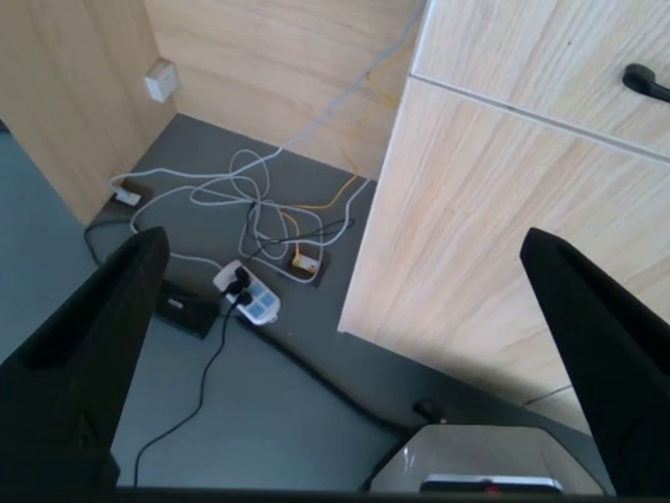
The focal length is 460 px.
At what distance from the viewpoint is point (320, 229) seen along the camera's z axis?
1.139 metres

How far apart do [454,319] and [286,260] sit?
0.454 meters

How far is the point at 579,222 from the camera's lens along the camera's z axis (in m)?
0.508

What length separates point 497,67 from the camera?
39.8 centimetres

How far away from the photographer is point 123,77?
1.034m

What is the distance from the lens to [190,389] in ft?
3.140

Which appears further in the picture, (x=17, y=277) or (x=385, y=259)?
(x=17, y=277)

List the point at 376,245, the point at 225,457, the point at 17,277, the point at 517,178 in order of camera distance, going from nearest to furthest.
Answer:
the point at 517,178
the point at 376,245
the point at 225,457
the point at 17,277

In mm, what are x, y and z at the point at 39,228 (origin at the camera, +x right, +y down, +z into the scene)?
(-720, -56, 1104)

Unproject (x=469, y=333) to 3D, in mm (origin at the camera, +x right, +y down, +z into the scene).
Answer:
(229, 139, 800)

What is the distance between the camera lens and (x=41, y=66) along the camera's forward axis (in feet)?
2.768

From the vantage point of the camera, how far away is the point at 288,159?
3.991ft

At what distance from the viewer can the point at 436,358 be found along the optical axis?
3.069ft

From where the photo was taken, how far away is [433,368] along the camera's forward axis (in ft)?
3.210

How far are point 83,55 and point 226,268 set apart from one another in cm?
52.2

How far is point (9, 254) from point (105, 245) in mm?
221

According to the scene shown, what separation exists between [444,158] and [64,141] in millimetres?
826

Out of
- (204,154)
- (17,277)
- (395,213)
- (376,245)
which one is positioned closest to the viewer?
(395,213)

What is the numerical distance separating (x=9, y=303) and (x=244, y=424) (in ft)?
1.981

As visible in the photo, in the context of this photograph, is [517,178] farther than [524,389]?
No

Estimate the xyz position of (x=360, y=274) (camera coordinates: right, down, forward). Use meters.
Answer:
(0.042, 0.038, 0.766)

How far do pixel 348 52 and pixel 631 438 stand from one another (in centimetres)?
95.5

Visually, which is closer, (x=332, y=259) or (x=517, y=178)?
(x=517, y=178)
